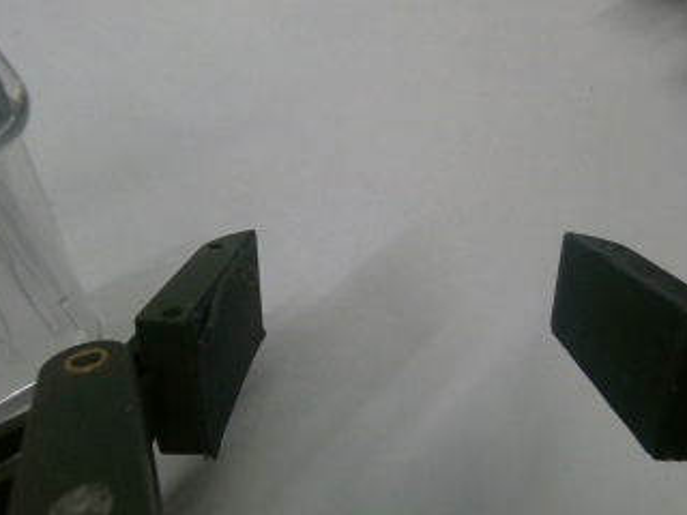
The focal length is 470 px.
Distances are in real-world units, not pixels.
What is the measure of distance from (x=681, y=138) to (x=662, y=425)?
214 mm

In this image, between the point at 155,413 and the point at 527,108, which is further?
the point at 527,108

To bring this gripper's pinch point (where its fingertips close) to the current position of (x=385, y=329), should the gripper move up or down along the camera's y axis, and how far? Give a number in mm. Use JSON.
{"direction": "down", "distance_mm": 19}

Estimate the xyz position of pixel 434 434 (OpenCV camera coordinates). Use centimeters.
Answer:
(2.4, 4.7, 12.2)

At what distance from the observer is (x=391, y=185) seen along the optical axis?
0.161m

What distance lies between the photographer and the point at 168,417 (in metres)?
0.069

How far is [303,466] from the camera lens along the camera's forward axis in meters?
0.111

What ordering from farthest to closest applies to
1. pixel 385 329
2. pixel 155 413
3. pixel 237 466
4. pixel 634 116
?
1. pixel 634 116
2. pixel 385 329
3. pixel 237 466
4. pixel 155 413

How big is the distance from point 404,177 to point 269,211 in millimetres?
51

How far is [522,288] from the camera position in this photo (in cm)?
15.3

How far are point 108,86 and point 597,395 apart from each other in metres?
0.182

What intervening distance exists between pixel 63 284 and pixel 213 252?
6.0 centimetres

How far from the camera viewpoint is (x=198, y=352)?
0.221 feet

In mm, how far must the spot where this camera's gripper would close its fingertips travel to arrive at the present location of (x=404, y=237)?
41

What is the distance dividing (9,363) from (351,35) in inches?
6.54

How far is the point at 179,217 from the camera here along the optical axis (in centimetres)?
13.5

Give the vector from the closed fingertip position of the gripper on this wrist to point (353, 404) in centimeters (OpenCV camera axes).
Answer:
(-1.2, 3.6, 1.0)

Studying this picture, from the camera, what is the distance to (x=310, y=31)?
0.189 meters

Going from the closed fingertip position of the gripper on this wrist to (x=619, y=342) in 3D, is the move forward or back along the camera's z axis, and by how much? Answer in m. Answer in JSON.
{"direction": "back", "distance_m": 0.032}

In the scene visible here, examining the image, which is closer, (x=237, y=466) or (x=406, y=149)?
(x=237, y=466)

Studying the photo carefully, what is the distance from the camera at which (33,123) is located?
0.140 metres

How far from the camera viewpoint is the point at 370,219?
0.151 m

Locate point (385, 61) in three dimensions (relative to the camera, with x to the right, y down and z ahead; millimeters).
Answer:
(17, -81, 192)

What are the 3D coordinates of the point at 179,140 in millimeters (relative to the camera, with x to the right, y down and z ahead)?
(-51, -37, 148)

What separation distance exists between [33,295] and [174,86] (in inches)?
3.14

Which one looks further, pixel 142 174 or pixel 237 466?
pixel 142 174

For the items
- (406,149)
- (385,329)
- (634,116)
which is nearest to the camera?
(385,329)
